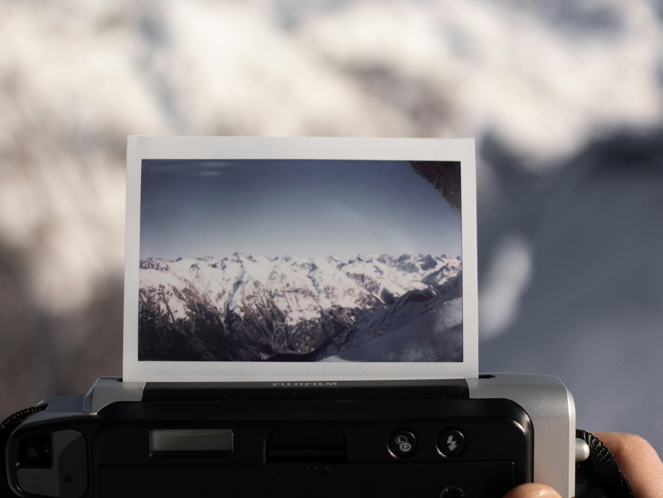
> Estimate how far from the lens the printed mountain photograph is.
about 12.3 in
> Would you say the white photo border lies more than 30 in from where the camera is? Write 1 for yes and 0 for no.
0
> how far apart the instant camera located at <314, 479> and the white photo border located at <310, 155>
about 3.9 in
> How far is the instant camera located at <314, 479> from me, looking through this camera?
about 11.2 in
> Quick one: depth of the spot at <449, 173>?
about 12.2 in
> what depth is the spot at <501, 426> at
about 11.1 in
> How far does the spot at <449, 173> sit from the printed mountain photograph located at <301, 260>?
about 2.2 in
